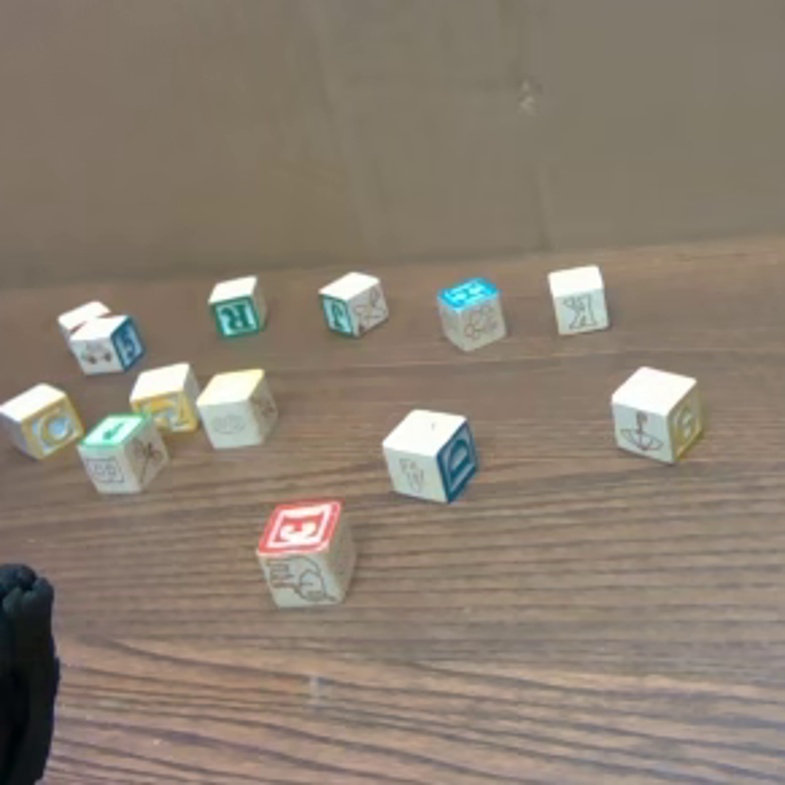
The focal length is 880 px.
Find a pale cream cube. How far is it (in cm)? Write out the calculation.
Position in the image: (41, 422)
Edge pixels: (24, 391), (55, 448)
Size in pixels = sqrt((55 - 24)^2 + (448 - 391)^2) = 65 px
Physical size ≈ 3.8 cm
Depth = focal length * physical size / size in pixels = 880 * 3.8 / 65 = 51.4 cm
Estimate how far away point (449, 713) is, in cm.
30.2
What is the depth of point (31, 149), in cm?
74.8
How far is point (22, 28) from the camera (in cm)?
69.2
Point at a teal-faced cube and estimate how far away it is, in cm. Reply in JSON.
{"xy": [238, 300], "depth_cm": 59.9}
